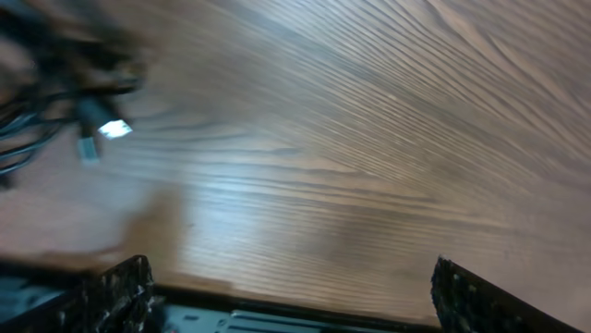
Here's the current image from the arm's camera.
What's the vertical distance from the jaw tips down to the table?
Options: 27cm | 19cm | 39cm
19cm

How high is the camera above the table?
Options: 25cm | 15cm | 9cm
25cm

